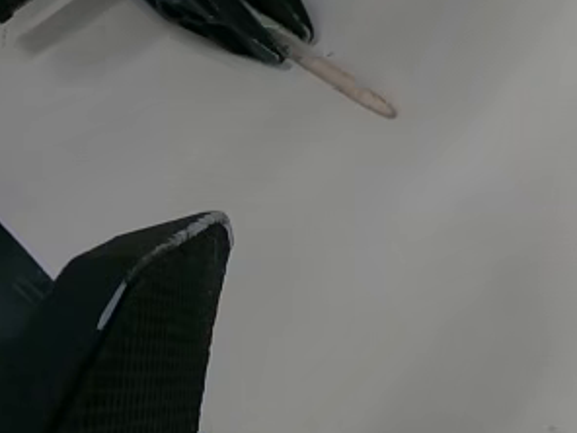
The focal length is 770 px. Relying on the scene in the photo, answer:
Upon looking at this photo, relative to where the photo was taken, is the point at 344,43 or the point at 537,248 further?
the point at 344,43

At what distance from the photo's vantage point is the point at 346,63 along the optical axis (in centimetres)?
22.4

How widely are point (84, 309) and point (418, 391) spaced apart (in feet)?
0.36

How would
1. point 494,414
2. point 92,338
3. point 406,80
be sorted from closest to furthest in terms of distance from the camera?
point 92,338 < point 494,414 < point 406,80

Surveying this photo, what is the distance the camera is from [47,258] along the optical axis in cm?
22.2

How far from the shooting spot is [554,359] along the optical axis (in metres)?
0.16

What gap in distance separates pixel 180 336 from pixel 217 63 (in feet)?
0.54

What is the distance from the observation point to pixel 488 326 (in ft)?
0.56

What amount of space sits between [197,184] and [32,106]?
0.07 metres

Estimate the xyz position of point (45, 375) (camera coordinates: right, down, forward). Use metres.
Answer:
(-0.019, 0.012, 0.065)

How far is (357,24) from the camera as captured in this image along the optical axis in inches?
9.10

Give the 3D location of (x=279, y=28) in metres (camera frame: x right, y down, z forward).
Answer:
(-0.002, -0.057, 0.234)

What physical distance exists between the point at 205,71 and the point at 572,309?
13.2cm

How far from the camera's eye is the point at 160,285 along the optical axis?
0.08m

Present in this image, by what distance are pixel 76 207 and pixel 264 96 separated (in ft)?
0.20

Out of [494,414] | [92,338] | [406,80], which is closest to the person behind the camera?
[92,338]

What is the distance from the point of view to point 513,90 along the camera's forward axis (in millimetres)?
199

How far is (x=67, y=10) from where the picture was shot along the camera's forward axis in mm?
274

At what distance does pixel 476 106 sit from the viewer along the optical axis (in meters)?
0.20

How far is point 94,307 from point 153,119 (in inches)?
6.64

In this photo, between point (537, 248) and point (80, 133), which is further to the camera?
point (80, 133)

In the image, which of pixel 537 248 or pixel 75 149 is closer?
pixel 537 248

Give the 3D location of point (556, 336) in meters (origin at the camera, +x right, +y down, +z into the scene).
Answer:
(0.059, 0.026, 0.162)
